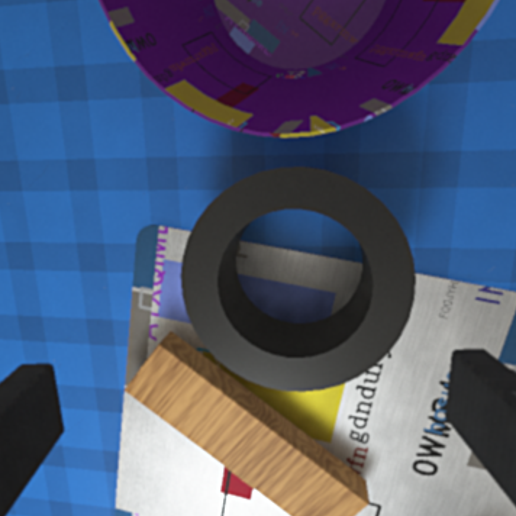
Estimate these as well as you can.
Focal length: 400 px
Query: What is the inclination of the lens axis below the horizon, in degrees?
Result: 75°
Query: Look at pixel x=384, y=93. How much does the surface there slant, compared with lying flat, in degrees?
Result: 59°
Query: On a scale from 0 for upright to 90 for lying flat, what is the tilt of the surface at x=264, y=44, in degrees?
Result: 90°
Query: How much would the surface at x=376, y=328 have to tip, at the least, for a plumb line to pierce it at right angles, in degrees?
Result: 0°
